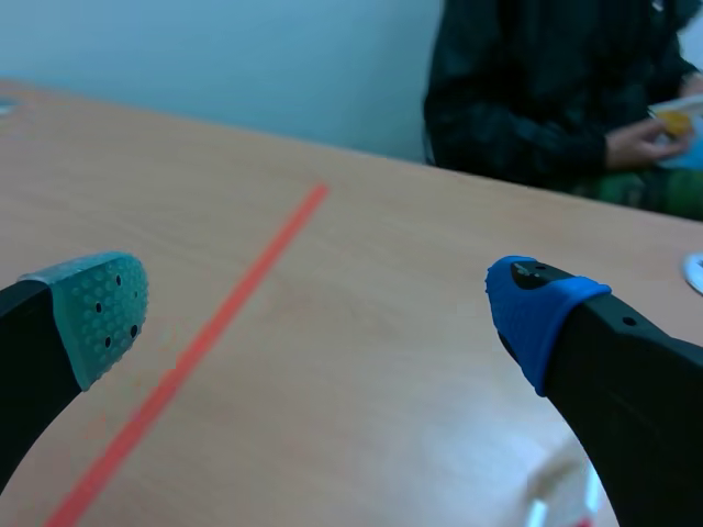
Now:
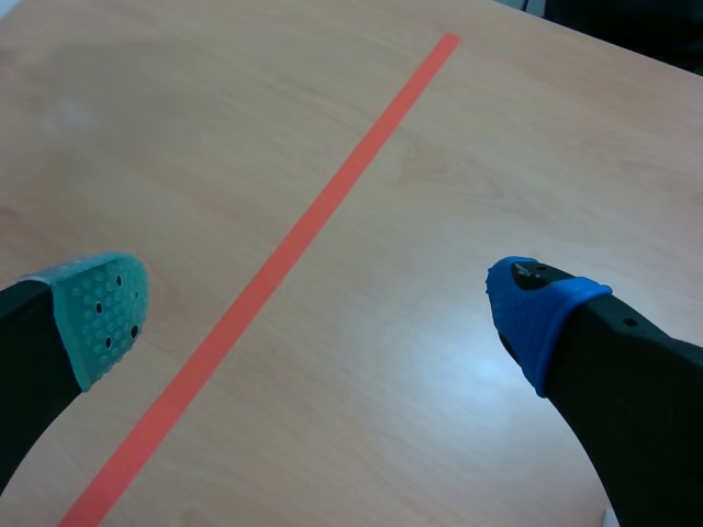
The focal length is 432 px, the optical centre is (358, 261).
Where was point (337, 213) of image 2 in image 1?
[207, 354]
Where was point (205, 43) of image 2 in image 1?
[112, 220]
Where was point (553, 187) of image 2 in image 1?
[405, 303]
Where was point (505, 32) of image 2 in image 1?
[369, 178]
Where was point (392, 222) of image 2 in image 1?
[256, 355]
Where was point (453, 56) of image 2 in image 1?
[322, 203]
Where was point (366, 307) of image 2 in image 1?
[224, 440]
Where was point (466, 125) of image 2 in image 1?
[330, 260]
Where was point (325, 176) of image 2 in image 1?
[200, 321]
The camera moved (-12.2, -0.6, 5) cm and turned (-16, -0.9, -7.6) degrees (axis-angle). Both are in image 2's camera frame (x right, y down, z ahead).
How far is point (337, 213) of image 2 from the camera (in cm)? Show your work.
Same point in image 1: (207, 354)
Lens distortion: small
Corrected for the turn = (207, 354) rotated by (16, 0.9, 7.6) degrees = (214, 212)
Disparity in x = 214 - 337 = -123 px
Pixels from centre = 214 - 358 = -144 px
Depth = (focal length * move right - pixels from centre * move ahead) / disparity = (432 * (-12.2) - (-144) * 5) / (-123) = (-5270.4 - (-720)) / (-123) = -4550.4 / (-123) = 37.0 cm
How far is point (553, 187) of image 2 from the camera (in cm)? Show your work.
Same point in image 1: (405, 303)
Lens distortion: small
Corrected for the turn = (405, 303) rotated by (16, 0.9, 7.6) degrees = (414, 188)
Disparity in x = 414 - 553 = -139 px
Pixels from centre = 414 - 358 = 56 px
Depth = (focal length * move right - pixels from centre * move ahead) / disparity = (432 * (-12.2) - 56 * 5) / (-139) = (-5270.4 - 280) / (-139) = -5550.4 / (-139) = 39.9 cm
